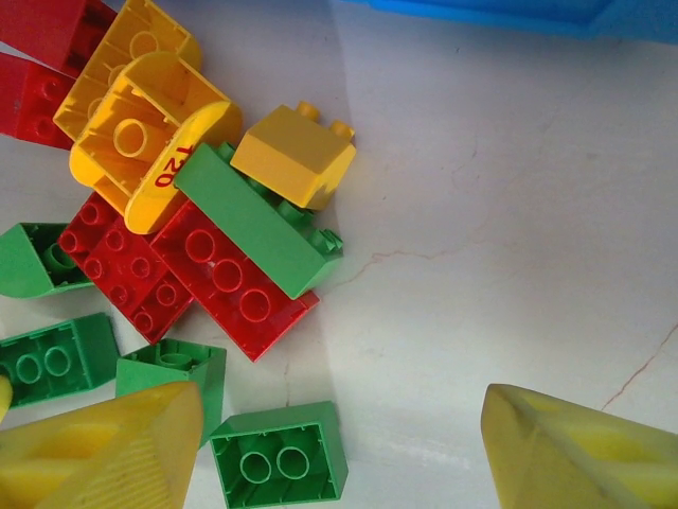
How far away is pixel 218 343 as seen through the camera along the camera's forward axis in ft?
0.615

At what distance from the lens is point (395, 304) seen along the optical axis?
0.170 metres

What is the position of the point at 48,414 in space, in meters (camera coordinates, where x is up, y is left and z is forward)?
(-0.081, 0.147, 0.210)

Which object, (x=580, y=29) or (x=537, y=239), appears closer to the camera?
(x=580, y=29)

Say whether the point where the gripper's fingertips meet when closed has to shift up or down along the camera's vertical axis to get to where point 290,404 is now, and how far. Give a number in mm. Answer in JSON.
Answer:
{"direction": "down", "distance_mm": 32}

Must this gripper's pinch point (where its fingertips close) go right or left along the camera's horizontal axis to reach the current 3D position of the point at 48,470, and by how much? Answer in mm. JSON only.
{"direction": "left", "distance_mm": 42}

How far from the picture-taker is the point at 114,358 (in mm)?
194

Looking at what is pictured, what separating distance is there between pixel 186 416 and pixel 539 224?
13.7 cm

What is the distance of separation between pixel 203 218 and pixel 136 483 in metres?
0.111

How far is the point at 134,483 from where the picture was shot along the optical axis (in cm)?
6.6

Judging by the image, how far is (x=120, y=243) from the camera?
170 millimetres

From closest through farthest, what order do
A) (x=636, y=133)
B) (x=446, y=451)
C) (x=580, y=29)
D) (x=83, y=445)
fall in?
(x=83, y=445) < (x=580, y=29) < (x=636, y=133) < (x=446, y=451)

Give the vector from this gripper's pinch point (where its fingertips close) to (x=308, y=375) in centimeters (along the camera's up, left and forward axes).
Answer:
(-1.9, 1.3, 8.6)

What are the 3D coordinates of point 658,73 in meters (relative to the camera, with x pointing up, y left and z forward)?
(0.064, -0.114, 0.146)

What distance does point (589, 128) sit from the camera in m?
0.151

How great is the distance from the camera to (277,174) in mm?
144

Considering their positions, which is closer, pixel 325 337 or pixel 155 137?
pixel 155 137

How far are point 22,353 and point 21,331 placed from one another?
0.027m

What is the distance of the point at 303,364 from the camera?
0.180 meters

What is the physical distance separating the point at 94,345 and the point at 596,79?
0.230 m

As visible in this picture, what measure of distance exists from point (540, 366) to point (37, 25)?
0.771 ft

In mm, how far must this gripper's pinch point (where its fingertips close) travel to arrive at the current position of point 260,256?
69

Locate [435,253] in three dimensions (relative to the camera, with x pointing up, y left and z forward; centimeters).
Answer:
(0.0, -3.9, 16.5)

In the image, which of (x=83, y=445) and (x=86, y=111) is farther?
(x=86, y=111)

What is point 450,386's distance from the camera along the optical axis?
16.7 centimetres

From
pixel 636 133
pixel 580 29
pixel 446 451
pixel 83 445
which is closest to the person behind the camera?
pixel 83 445

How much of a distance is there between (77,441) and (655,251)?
0.181m
